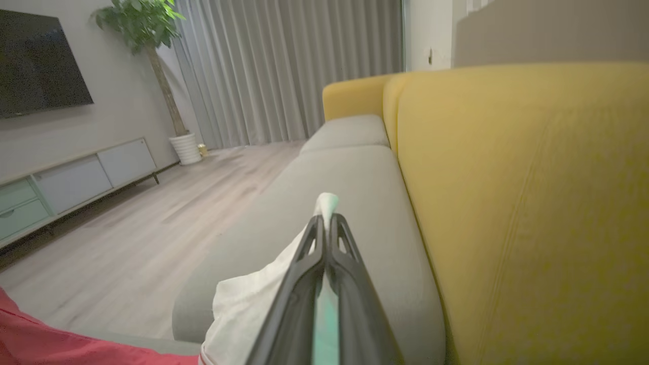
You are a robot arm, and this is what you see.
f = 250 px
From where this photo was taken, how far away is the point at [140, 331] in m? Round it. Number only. 0.9
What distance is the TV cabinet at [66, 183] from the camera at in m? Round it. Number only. 1.8
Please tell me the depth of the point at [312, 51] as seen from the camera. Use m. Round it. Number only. 3.2
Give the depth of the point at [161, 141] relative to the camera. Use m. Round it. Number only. 3.1
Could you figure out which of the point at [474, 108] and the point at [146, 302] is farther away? point at [146, 302]
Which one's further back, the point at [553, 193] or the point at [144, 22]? point at [144, 22]
